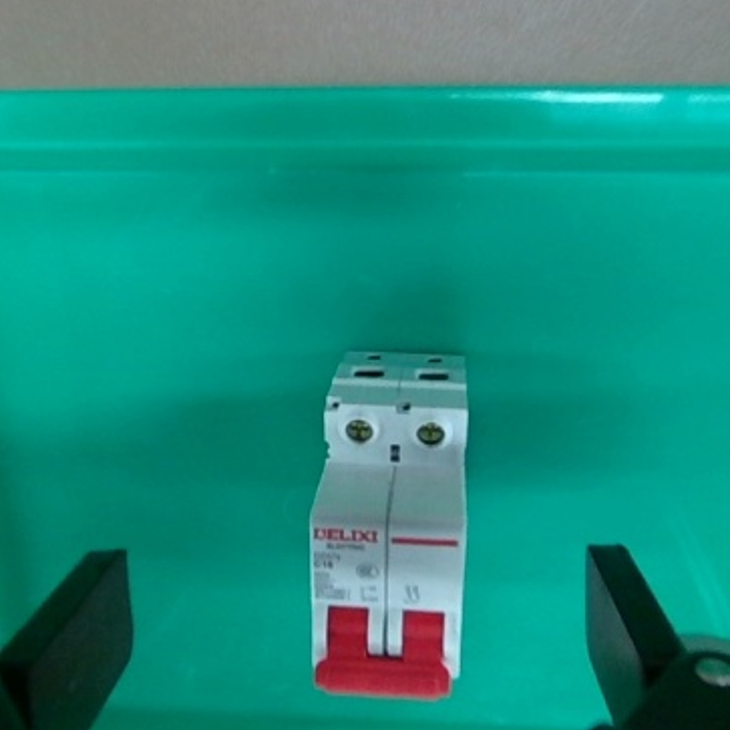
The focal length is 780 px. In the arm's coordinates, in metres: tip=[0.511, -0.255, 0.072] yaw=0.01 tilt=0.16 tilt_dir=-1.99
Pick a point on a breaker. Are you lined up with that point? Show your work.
Breaker: at (395, 515)
Going straight down, the gripper lands at: (364, 529)
Gap right in the image ≈ 0.007 m
Gap up in the image ≈ 0.002 m
Image right, in the arm's axes = (cos(yaw), sin(yaw)) = (cos(0.01), sin(0.01)) = (1.000, 0.010)
Image up, in the arm's axes = (-sin(yaw), cos(yaw)) = (-0.010, 1.000)
Move = gap right × image right + gap up × image up = 0.007 × (1.000, 0.010) + 0.002 × (-0.010, 1.000) = (0.007, 0.002) m
Target = tip + move = (0.511, -0.255) + (0.007, 0.002) = (0.518, -0.253) m
Distance to move = √(0.007² + 0.002²) = 0.007 m
Lined up (within 0.02 m)? 0.007 < 0.02, so yes
